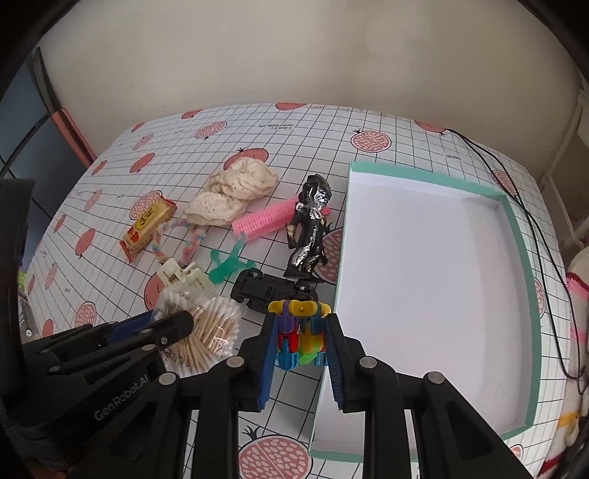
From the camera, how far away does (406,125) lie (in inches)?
13.25

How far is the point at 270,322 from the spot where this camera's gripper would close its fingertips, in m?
0.024

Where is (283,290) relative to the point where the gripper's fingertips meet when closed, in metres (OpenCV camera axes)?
(-0.014, -0.011, 0.061)

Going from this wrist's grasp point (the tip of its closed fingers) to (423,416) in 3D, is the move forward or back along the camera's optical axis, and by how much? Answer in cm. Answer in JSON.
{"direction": "back", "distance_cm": 7.4}

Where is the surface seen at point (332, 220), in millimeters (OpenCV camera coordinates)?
(38, -44, 248)

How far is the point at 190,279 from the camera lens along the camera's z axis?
0.639 ft

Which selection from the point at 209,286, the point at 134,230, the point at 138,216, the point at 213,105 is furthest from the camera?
the point at 213,105

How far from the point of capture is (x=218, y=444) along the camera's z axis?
0.042 meters

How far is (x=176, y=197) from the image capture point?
0.304 m

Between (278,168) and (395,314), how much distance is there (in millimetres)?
241

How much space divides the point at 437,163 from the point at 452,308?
0.761 ft

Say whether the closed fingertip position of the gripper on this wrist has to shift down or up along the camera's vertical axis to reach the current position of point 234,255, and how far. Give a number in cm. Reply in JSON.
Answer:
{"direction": "up", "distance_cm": 4.2}

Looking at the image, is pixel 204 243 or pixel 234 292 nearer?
pixel 234 292

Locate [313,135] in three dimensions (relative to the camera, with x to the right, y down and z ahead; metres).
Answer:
(0.024, -0.209, 0.338)

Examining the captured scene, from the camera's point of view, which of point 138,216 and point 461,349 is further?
point 138,216

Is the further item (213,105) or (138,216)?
(213,105)

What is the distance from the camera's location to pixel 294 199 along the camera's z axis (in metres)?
0.234

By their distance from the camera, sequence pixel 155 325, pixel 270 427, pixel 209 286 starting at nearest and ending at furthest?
pixel 155 325
pixel 270 427
pixel 209 286

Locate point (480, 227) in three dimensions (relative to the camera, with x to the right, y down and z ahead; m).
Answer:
(0.231, -0.041, 0.218)

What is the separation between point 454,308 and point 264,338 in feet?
0.619

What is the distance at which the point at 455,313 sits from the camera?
179 mm

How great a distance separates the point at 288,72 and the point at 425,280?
518 mm

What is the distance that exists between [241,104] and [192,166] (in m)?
0.237

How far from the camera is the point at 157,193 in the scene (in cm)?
32.0

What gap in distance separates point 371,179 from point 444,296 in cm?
16.2

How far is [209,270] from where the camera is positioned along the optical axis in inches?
9.25

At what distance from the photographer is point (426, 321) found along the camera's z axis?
181 mm
